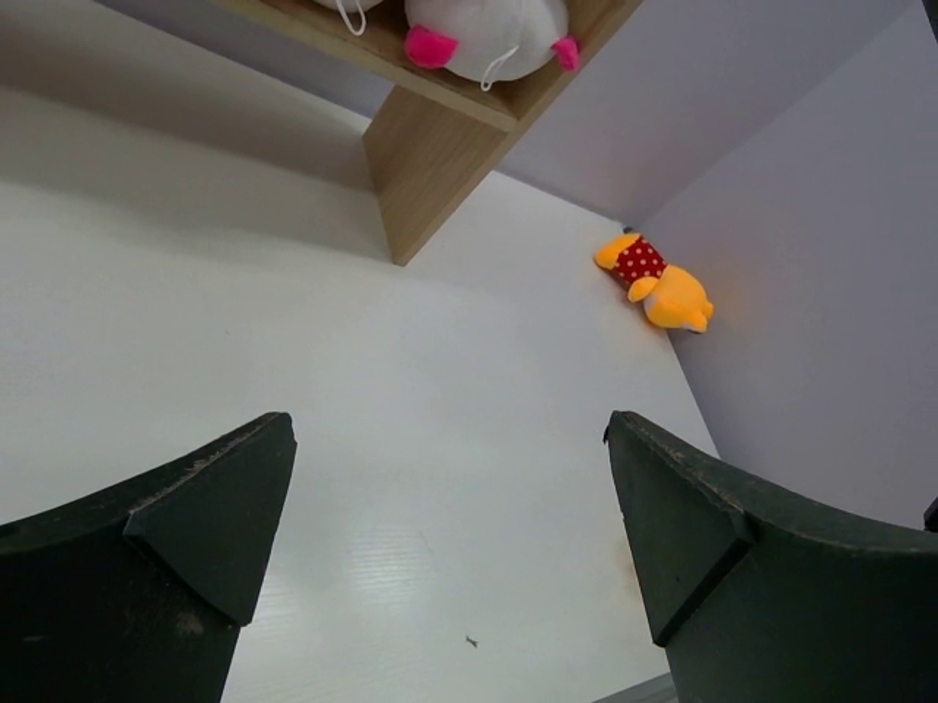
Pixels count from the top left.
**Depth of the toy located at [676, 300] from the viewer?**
around 881 millimeters

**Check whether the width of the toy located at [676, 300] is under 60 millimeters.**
no

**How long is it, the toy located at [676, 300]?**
around 199 millimeters

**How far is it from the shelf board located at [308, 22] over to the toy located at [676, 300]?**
around 675 millimeters

